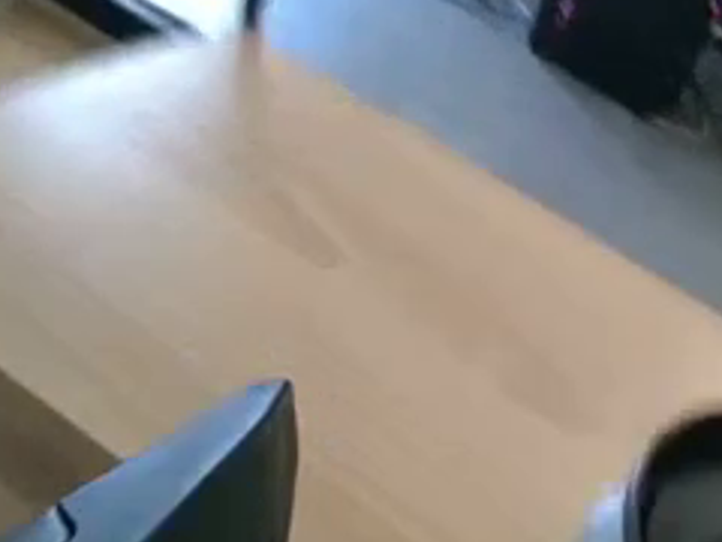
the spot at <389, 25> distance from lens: 276.7cm
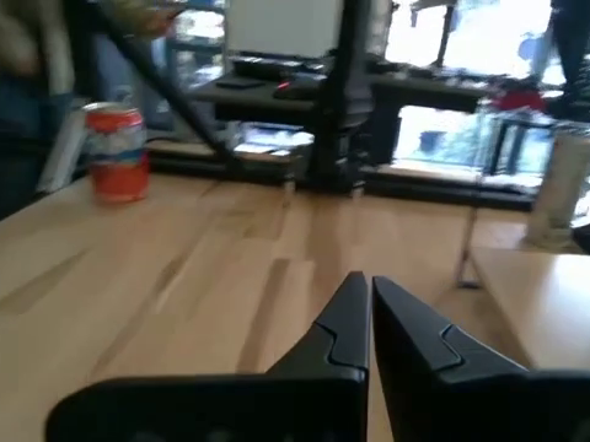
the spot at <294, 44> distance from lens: 268.8cm
